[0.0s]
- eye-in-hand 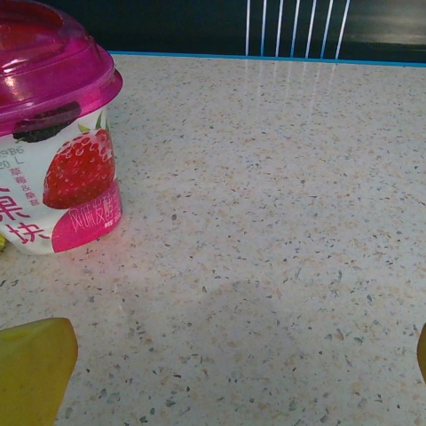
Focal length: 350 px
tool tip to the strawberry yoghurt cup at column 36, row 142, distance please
11.7 centimeters
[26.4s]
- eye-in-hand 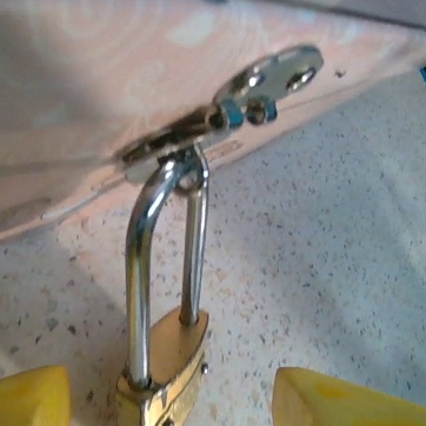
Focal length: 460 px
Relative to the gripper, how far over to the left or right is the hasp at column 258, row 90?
Right by 1.4 centimeters
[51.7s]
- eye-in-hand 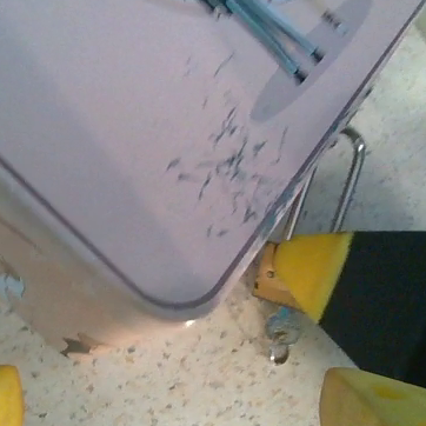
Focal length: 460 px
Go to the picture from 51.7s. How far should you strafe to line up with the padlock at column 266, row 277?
Right by 4.2 centimeters
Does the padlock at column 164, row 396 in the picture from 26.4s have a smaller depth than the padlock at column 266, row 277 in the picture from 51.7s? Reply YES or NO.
YES
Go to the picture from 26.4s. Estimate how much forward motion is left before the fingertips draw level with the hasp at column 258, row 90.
0.9 centimeters
